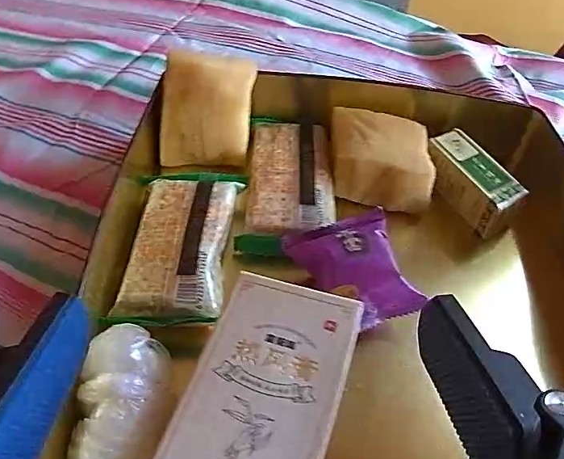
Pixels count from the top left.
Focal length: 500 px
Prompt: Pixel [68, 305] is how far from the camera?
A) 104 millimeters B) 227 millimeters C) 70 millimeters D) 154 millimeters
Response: A

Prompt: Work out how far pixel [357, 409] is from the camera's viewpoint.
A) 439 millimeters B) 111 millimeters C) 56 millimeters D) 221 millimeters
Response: D

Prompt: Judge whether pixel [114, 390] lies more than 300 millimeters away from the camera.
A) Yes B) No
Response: B

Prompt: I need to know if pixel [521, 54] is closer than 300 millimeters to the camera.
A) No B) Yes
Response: A

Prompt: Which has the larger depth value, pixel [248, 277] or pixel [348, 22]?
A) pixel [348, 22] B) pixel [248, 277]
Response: A

